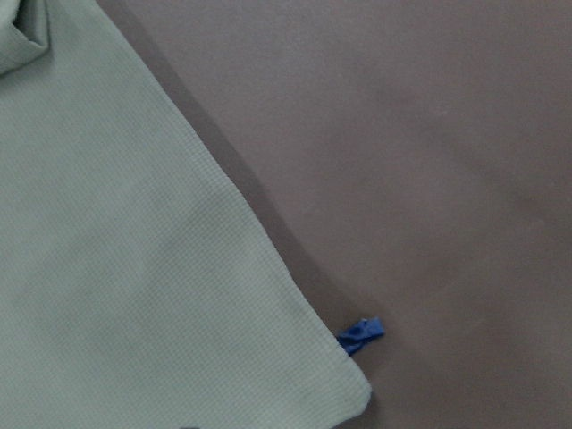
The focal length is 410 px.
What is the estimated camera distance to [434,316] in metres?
0.168

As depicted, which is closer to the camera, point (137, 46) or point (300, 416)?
point (300, 416)

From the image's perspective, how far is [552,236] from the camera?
0.163 m

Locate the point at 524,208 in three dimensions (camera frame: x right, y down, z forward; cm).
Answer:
(9.5, -0.2, 16.5)

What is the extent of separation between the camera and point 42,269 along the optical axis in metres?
0.199

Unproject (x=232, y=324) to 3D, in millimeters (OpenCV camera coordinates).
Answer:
(-24, 48, 179)

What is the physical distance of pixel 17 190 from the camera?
0.205 meters

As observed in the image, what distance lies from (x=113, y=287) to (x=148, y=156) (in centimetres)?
6.3

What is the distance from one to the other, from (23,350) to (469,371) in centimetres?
20.1

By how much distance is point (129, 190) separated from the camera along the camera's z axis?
0.194m

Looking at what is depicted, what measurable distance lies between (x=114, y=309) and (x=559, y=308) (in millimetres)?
187

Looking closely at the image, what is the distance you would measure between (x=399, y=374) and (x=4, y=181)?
0.208 meters

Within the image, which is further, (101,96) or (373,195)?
(101,96)

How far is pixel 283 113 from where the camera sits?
0.616 feet

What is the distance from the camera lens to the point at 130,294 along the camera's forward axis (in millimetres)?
188

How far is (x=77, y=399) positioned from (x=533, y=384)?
0.642 ft

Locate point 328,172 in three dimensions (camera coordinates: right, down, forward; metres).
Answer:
(0.018, -0.018, 0.181)

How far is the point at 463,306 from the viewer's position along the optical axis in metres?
0.166

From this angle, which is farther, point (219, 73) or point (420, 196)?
point (219, 73)

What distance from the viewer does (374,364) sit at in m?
0.170

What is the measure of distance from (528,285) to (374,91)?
10.1 cm
